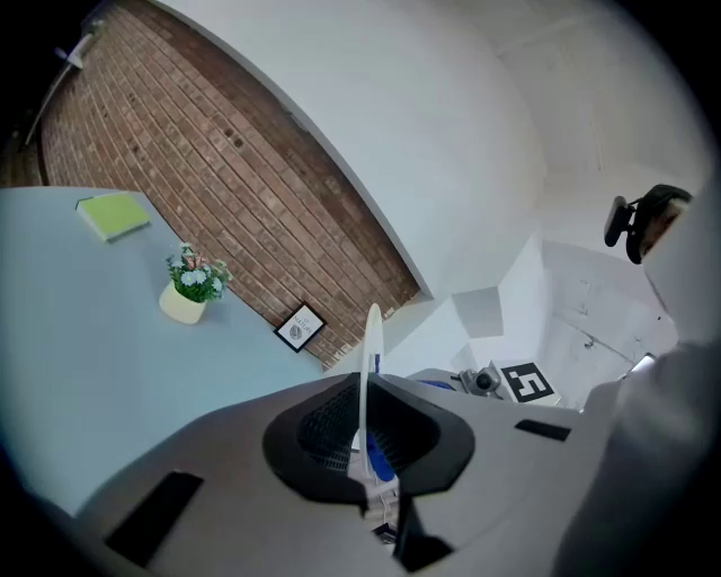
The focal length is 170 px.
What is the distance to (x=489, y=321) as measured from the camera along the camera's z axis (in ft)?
2.515

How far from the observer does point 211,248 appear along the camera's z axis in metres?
0.559

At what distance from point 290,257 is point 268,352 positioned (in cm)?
39.1

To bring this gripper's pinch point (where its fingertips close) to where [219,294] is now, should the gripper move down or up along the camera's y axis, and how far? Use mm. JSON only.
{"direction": "up", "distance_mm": 41}

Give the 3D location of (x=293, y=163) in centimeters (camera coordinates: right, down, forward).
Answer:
(-26.6, -50.2, 55.9)

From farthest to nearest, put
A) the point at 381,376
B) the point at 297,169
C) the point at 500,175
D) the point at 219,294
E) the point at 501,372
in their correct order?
the point at 500,175
the point at 297,169
the point at 219,294
the point at 501,372
the point at 381,376

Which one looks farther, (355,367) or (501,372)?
(355,367)

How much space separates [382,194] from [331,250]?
31.2cm

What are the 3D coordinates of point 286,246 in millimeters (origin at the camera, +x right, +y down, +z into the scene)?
(-305, -182, 660)

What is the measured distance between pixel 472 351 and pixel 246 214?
152.0 cm

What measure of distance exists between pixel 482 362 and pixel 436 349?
733 mm

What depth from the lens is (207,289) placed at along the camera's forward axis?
1.162 ft

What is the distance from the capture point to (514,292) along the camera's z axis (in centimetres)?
68.1

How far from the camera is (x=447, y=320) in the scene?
80.0 cm

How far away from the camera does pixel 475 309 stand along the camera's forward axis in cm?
75.2

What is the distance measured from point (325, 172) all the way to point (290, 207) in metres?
0.202

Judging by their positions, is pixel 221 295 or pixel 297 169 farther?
pixel 297 169

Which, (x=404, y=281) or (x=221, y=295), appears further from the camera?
(x=404, y=281)

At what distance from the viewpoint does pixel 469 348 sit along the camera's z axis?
103.4 cm

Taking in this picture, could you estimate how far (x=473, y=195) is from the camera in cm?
68.2

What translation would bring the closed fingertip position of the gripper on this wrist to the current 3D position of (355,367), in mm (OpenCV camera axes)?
(-33, 340, 704)

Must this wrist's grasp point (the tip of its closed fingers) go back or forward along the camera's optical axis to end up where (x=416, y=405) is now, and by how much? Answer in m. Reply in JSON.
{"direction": "back", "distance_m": 0.040}

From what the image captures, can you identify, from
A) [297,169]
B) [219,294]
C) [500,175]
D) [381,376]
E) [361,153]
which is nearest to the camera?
[381,376]

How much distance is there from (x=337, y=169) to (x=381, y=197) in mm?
239

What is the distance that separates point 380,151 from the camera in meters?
0.514

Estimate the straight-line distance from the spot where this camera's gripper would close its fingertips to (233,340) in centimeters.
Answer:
56.7

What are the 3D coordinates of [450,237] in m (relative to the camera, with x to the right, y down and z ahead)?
(0.415, -0.245, 0.717)
